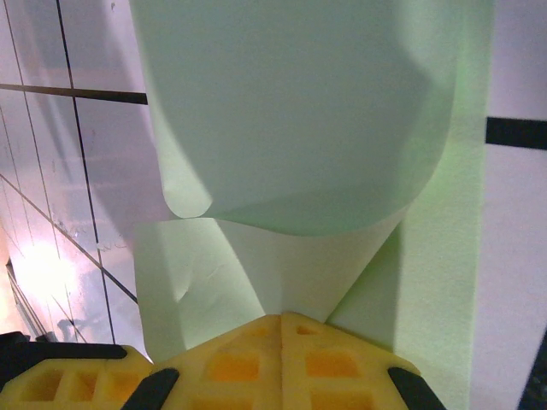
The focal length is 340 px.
[INFO] depth of the surface at (x=394, y=313) (metres): 0.07
[INFO] depth of the surface at (x=367, y=243) (metres): 0.07
[INFO] depth of the paper at (x=299, y=111) (metres): 0.07
[INFO] depth of the surface at (x=293, y=112) (metres): 0.08
[INFO] depth of the surface at (x=122, y=184) (metres): 0.15
[INFO] depth of the surface at (x=217, y=144) (metres): 0.10
[INFO] spatial distance the surface at (x=394, y=313) to the paper at (x=299, y=111) (metres): 0.05
[INFO] depth reading for the surface at (x=236, y=335) (metres): 0.08
